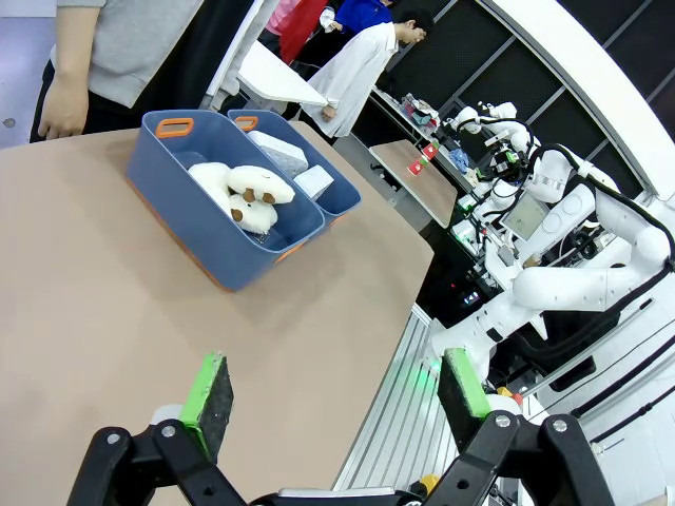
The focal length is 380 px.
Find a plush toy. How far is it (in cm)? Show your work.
Location: (256, 183)
Opposite edges: (228, 181), (292, 188)
Span in pixels = sqrt((292 - 228)^2 + (188 - 181)^2) = 64 px
Real span: about 9.7 cm
Distance from the camera = focal length * real span / span in pixels = 380 * 9.7 / 64 = 57.6 cm
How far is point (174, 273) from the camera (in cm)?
44.5
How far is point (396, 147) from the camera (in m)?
2.447
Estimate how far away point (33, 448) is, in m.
0.210
